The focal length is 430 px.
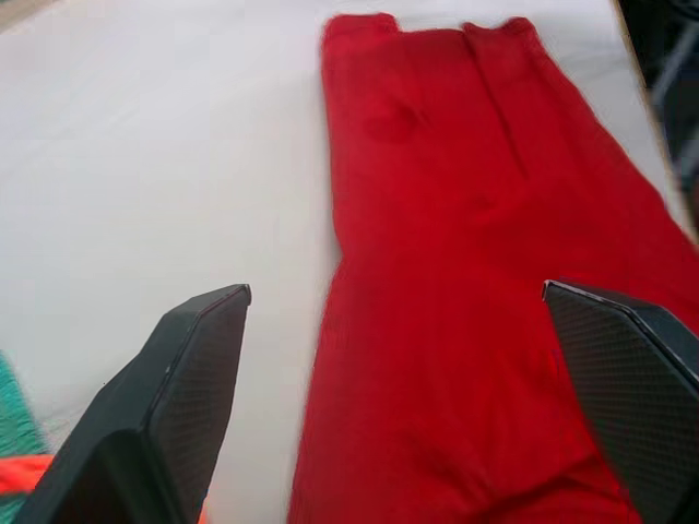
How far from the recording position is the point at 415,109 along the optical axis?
28.8 cm

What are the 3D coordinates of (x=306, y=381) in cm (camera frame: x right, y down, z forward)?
(-1.5, 4.3, 15.6)

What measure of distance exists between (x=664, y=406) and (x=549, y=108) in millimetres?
272

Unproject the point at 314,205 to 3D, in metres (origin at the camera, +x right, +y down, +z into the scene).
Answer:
(-0.019, -0.032, 0.243)

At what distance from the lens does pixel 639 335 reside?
0.224ft

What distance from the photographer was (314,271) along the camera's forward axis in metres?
0.20

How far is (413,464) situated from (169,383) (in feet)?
0.34

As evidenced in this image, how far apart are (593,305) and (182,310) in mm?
76

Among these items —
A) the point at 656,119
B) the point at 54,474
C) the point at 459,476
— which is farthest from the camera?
the point at 656,119

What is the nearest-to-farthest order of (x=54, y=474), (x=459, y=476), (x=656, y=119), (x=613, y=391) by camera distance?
(x=54, y=474) < (x=613, y=391) < (x=459, y=476) < (x=656, y=119)

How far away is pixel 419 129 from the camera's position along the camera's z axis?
0.28 metres

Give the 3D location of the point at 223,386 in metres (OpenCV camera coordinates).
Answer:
(-0.023, 0.023, 0.080)

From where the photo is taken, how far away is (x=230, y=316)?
0.09m

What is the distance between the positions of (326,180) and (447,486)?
6.95 inches

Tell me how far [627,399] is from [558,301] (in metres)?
0.03

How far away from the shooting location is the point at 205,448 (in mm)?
71

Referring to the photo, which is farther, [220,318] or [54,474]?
[220,318]

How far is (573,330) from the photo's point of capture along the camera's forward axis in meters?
0.09

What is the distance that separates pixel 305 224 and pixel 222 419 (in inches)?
6.30

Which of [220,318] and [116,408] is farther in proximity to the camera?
[220,318]

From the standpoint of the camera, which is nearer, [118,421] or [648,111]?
[118,421]

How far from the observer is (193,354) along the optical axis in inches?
2.68

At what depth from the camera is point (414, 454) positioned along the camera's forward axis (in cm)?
14.3
